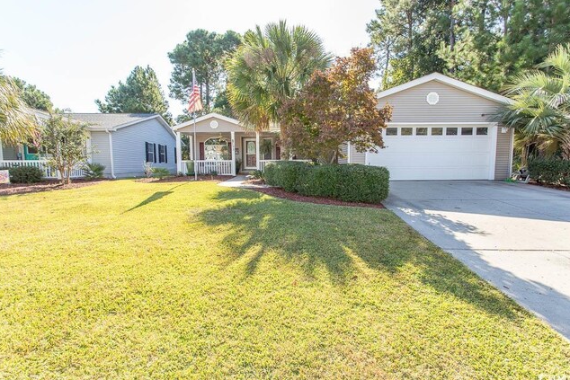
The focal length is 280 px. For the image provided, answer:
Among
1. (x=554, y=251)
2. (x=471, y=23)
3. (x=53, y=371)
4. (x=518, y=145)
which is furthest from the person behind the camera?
(x=471, y=23)

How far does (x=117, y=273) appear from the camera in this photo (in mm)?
3281

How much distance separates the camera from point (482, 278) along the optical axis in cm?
322

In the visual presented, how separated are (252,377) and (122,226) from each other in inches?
168

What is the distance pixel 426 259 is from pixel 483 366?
6.25 ft

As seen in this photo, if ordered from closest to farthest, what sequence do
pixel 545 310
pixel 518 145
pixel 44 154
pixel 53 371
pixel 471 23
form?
pixel 53 371 < pixel 545 310 < pixel 44 154 < pixel 518 145 < pixel 471 23

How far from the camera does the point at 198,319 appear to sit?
2.48 metres

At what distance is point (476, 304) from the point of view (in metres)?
2.69

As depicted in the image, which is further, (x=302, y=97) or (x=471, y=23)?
(x=471, y=23)

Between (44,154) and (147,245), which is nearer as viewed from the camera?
(147,245)

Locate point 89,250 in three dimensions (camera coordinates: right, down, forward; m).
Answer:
(-2.77, 0.85, 3.96)

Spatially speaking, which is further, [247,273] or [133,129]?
[133,129]

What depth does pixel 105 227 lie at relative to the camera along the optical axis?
5039mm

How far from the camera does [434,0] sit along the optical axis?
20701 mm

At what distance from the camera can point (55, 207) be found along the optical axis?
6859mm

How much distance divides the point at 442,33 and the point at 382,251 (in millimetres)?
22752

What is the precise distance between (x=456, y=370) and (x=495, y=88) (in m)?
18.1

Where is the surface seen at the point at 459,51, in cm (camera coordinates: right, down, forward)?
(1065, -844, 1703)

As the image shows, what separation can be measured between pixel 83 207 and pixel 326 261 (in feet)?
20.0

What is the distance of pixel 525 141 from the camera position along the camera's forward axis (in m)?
12.9

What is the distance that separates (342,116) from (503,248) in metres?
4.59

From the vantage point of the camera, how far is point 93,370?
6.35 ft

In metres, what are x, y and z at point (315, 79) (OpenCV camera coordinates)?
(0.83, -3.03, 7.66)
